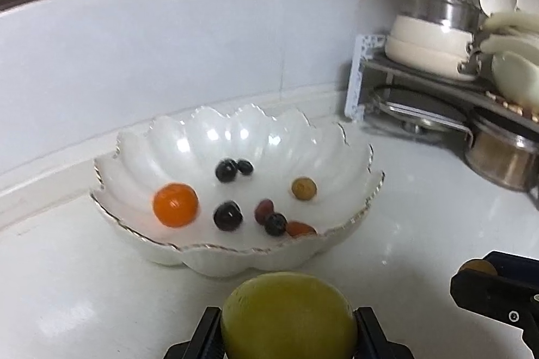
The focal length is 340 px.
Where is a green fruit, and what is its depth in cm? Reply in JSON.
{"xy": [290, 332], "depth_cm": 9.1}
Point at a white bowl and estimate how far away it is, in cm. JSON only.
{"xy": [284, 148], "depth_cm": 40.9}
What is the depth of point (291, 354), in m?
0.090
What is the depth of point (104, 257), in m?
0.285
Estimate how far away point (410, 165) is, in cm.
47.9
